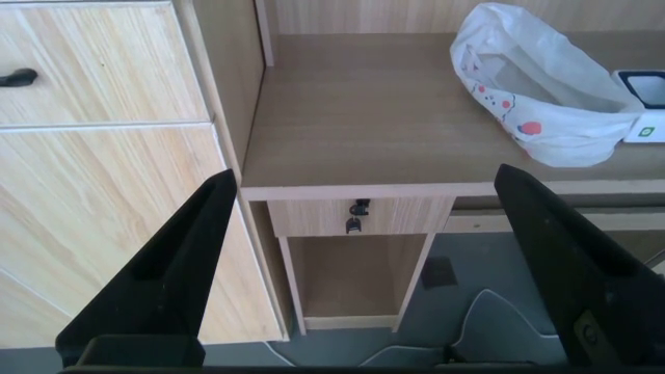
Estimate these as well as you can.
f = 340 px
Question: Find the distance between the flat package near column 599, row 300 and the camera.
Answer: I don't see the flat package anywhere in the frame.

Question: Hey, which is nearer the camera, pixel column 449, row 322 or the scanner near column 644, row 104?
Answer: the scanner near column 644, row 104

